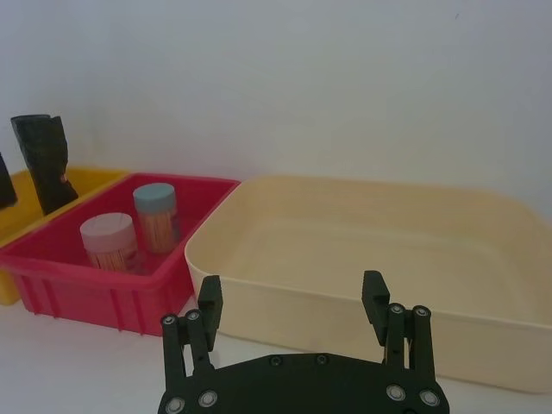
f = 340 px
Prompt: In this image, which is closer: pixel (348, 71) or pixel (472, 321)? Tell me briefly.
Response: Pixel (472, 321).

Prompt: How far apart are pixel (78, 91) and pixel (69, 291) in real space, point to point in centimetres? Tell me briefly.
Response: Just about 37.7 cm.

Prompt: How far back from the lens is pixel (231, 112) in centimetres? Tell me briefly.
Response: Roughly 50.3 cm.

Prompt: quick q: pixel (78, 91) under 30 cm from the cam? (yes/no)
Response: No.

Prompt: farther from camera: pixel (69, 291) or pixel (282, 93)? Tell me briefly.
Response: The farther one is pixel (282, 93).

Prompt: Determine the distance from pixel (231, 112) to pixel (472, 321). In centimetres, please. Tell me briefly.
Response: ~40.1 cm

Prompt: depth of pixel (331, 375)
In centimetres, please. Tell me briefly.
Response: Somewhere near 10.9 cm.

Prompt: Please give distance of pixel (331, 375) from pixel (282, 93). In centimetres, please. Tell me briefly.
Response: Around 41.7 cm, point to point.

